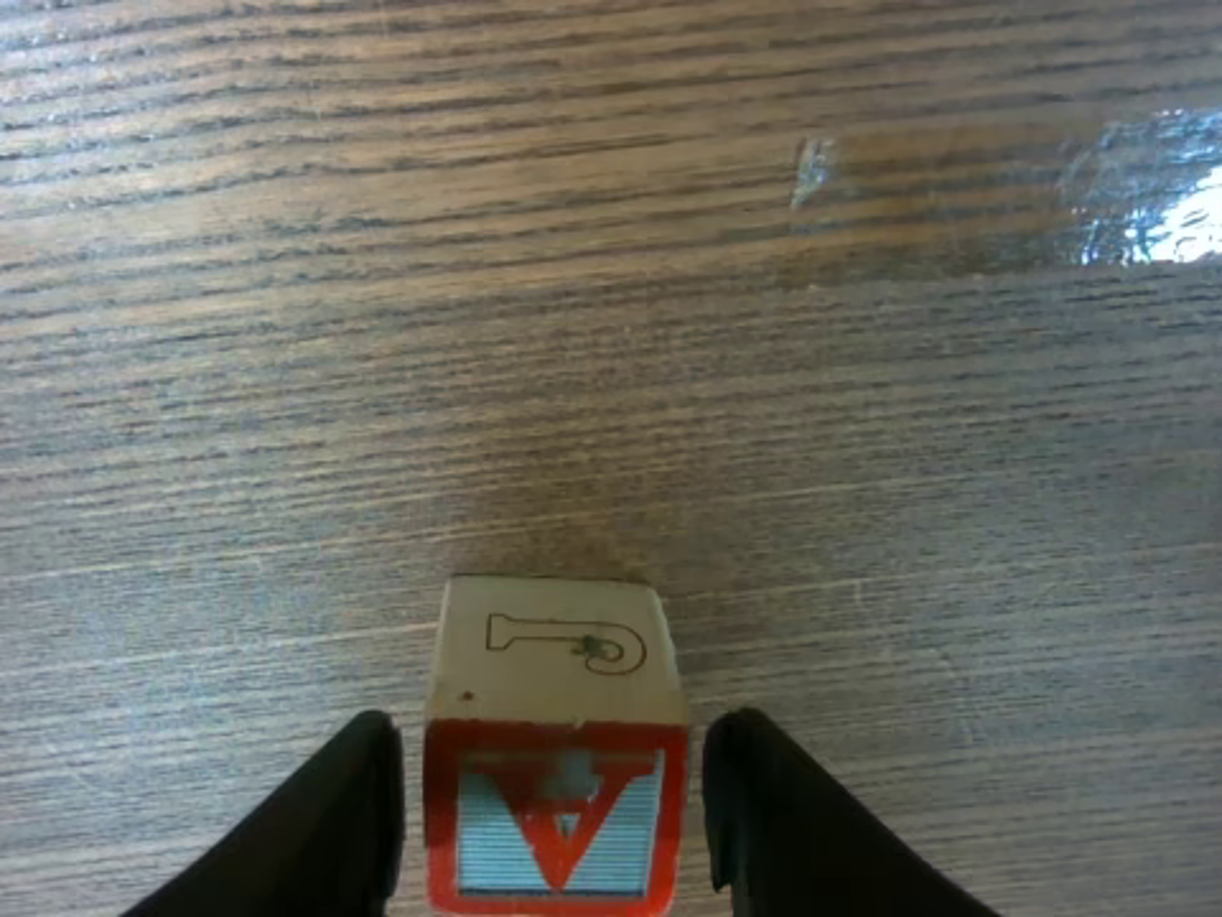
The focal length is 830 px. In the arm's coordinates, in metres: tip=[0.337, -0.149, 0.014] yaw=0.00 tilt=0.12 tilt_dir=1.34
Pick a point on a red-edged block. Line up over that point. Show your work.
Red-edged block: at (540, 852)
Going straight down, the gripper lands at: (560, 752)
Gap right in the image ≈ -0.003 m
Gap up in the image ≈ -0.008 m
Image right, in the arm's axes = (cos(yaw), sin(yaw)) = (cos(0.00), sin(0.00)) = (1.000, 0.000)
Image up, in the arm's axes = (-sin(yaw), cos(yaw)) = (0.000, 1.000)
Move = gap right × image right + gap up × image up = -0.003 × (1.000, 0.000) + (-0.008) × (0.000, 1.000) = (-0.003, -0.008) m
New position = tip + move = (0.337, -0.149) + (-0.003, -0.008) = (0.334, -0.157) m
Distance to move = √((-0.003)² + (-0.008)²) = 0.009 m
Lined up before moving (within 0.02 m)? 0.009 < 0.02, so yes
